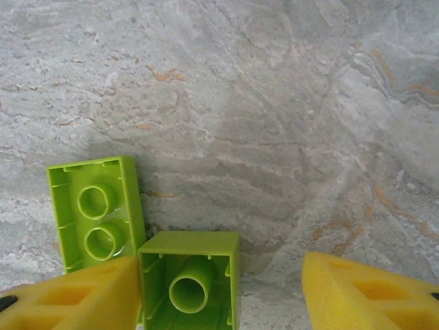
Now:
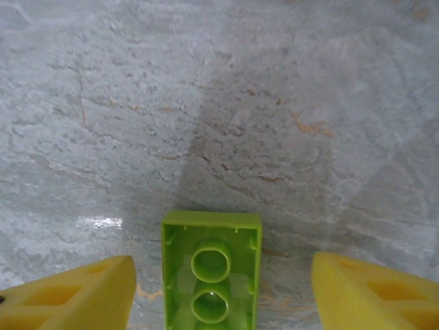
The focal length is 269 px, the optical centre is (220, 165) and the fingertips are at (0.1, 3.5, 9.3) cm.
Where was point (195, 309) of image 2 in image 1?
[89, 248]
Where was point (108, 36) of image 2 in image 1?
[9, 38]
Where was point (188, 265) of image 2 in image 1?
[76, 205]
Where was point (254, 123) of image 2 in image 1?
[122, 82]
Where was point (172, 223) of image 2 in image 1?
[55, 167]
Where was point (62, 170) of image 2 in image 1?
out of view
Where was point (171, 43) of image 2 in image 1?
[52, 33]
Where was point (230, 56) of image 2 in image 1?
[95, 33]
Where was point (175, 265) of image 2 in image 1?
[72, 211]
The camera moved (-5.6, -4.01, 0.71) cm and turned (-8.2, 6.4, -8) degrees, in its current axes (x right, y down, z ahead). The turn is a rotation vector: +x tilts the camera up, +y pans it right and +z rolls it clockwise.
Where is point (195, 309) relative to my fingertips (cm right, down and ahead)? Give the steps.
In image 1: (89, 248)
Lens distortion: small
With the camera's turn undone = (89, 248) rotated by (8.2, -6.4, 8) degrees = (46, 190)
Disparity in x = 46 - 195 = -149 px
Pixels from centre = 46 - 220 = -174 px
Depth = (focal length * move right - pixels from centre * move ahead) / disparity = (269 * (-5.6) - (-174) * 0.71) / (-149) = (-1506.4 - (-123.54)) / (-149) = -1382.86 / (-149) = 9.3 cm
Right of the camera = (x - centre x) * depth / focal length = (195 - 220) * 9.3 / 269 = -0.9 cm
Down from the camera = (y - centre y) * depth / focal length = (309 - 165) * 9.3 / 269 = 5.0 cm
Offset = (right, down, depth) - fingertips = (-0.9, 5.0, 9.3) - (0.1, 3.5, 9.3) = (-1.0, 1.5, 0.0) cm
Would closing now pinch that exact spot? maybe
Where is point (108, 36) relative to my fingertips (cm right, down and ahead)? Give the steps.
In image 1: (9, 38)
Lens distortion: small
With the camera's turn undone = (9, 38) rotated by (8.2, -6.4, 8) degrees = (-42, -68)
Disparity in x = -42 - 108 = -150 px
Pixels from centre = -42 - 220 = -262 px
Depth = (focal length * move right - pixels from centre * move ahead) / disparity = (269 * (-5.6) - (-262) * 0.71) / (-150) = (-1506.4 - (-186.02)) / (-150) = -1320.38 / (-150) = 8.8 cm
Right of the camera = (x - centre x) * depth / focal length = (108 - 220) * 8.8 / 269 = -3.7 cm
Down from the camera = (y - centre y) * depth / focal length = (36 - 165) * 8.8 / 269 = -4.2 cm
Offset = (right, down, depth) - fingertips = (-3.7, -4.2, 8.8) - (0.1, 3.5, 9.3) = (-3.8, -7.7, -0.5) cm
Would closing now pinch that exact spot? no
